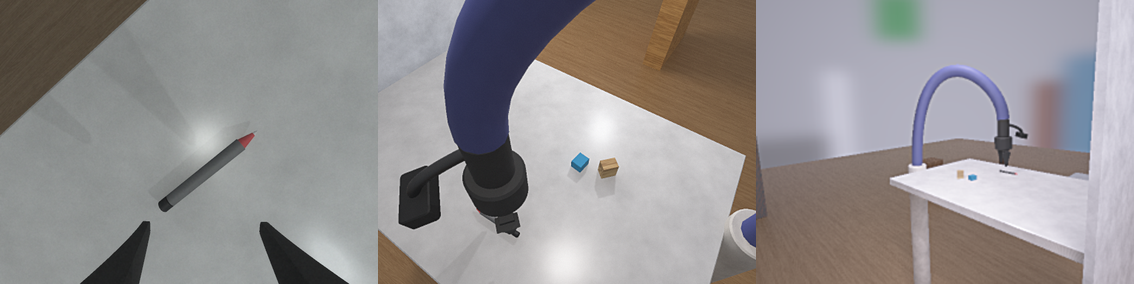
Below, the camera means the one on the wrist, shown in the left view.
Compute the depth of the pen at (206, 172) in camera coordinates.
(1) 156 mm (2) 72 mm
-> 1
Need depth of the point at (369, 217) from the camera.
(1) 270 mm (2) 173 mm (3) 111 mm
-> 2
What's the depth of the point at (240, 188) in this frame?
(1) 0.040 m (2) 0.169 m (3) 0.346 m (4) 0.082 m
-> 2
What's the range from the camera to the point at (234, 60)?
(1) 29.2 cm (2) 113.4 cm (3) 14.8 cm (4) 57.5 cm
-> 3
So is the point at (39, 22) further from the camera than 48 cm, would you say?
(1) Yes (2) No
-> 1
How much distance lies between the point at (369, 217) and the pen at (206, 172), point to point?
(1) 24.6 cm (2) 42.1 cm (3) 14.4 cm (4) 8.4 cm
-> 3
